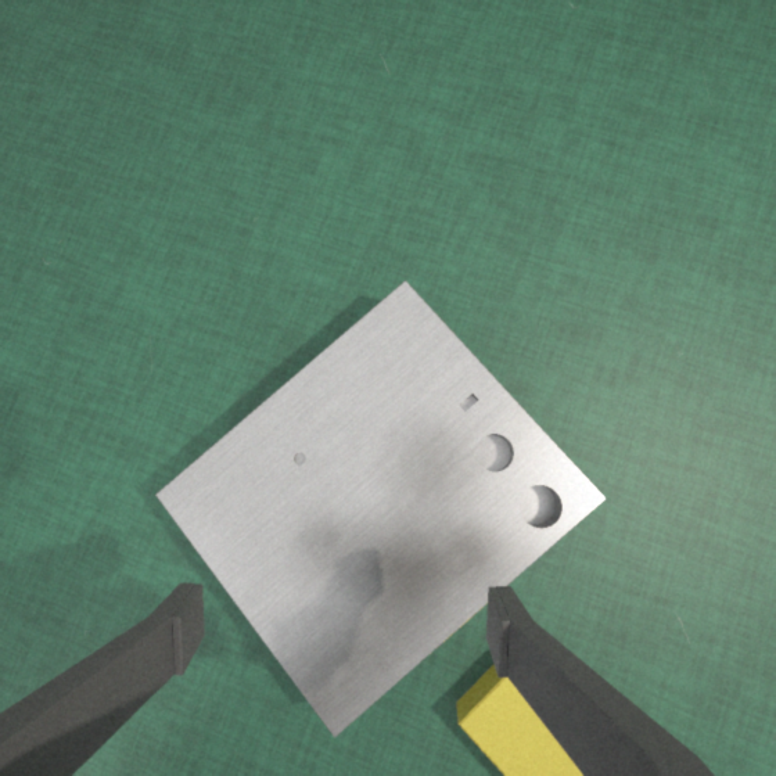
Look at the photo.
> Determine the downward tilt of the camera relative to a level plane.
approx. 80 deg
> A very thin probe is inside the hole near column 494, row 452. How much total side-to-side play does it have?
approx. 0.7 inches
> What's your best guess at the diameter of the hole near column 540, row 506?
approx. 0.8 inches
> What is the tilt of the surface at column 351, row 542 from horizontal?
approx. 0 deg
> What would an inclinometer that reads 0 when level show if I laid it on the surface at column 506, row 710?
approx. 0 deg
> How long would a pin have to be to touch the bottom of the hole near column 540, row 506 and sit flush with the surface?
approx. 0.6 inches
